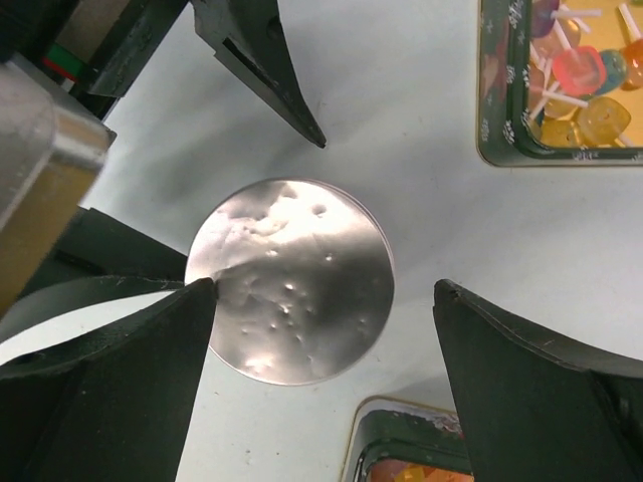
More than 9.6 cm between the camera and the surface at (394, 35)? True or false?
true
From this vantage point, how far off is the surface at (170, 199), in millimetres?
218 mm
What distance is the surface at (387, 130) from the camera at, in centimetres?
20.9 cm
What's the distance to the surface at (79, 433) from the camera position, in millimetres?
70 mm
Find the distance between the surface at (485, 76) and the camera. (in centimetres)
19.3 cm
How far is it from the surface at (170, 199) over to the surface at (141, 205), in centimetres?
1.7 cm
